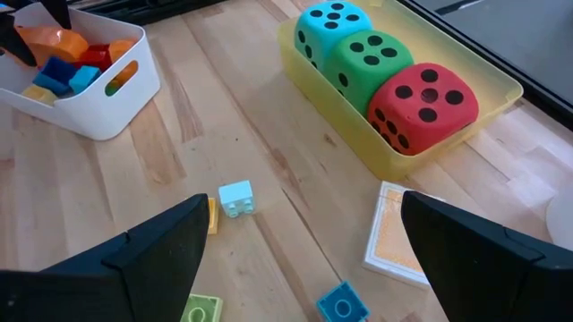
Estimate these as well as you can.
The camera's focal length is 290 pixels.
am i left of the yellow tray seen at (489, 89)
yes
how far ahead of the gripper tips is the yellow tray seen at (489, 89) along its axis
The yellow tray seen at (489, 89) is 10.7 inches ahead.
